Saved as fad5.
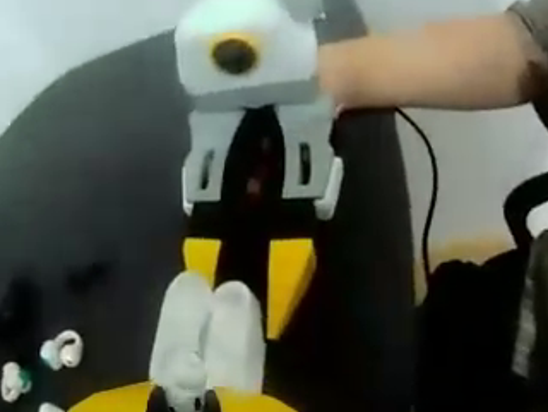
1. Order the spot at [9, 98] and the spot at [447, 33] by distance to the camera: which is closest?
Going with the spot at [447, 33].
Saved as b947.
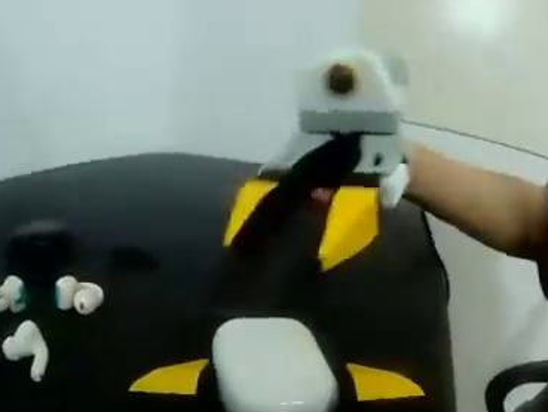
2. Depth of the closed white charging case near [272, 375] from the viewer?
9.1 cm, roughly.
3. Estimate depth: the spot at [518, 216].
It's roughly 25.9 cm from the lens.
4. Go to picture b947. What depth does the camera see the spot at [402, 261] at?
That's 25.6 cm.
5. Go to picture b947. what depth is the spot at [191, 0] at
It's about 73.6 cm away.
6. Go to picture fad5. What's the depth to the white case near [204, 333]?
Depth: 14.4 cm.
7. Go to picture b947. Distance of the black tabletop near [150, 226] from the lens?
Roughly 28.1 cm from the viewpoint.
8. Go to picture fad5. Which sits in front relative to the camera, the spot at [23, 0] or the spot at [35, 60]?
The spot at [23, 0], it seems.
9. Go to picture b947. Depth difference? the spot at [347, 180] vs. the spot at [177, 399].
By about 9.1 cm.
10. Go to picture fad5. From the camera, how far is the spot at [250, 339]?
The spot at [250, 339] sits about 15.0 cm away.
